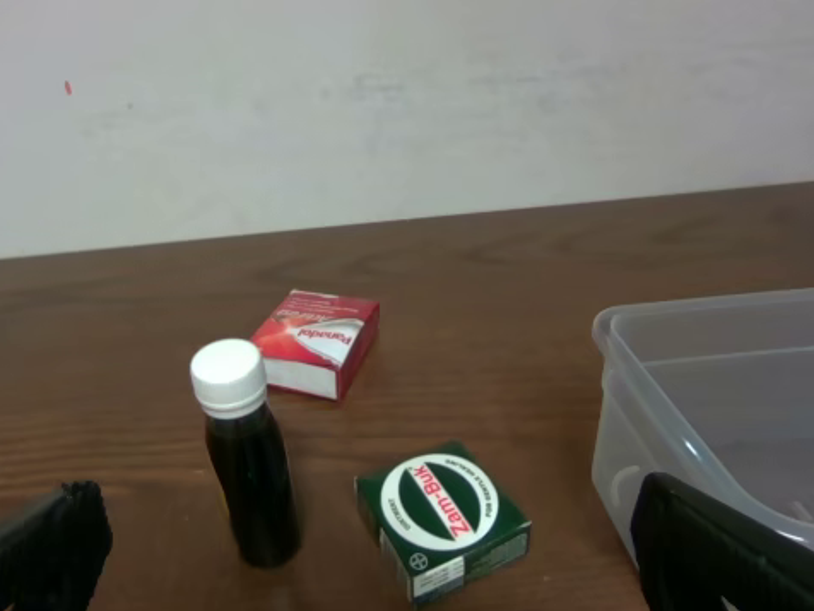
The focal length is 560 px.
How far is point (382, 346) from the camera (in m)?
0.420
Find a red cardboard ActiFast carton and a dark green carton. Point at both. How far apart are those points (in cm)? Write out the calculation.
Red cardboard ActiFast carton: at (315, 334), depth ≈ 37.7 cm
Dark green carton: at (448, 527), depth ≈ 25.0 cm
Gap across the image ≈ 10.7 cm
Depth gap = 37.7 − 25.0 = 12.7 cm
Total distance = √(gap across the image² + depth gap²) = √(10.7² + 12.7²) = 16.6 cm
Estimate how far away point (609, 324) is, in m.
0.249
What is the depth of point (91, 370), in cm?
41.7
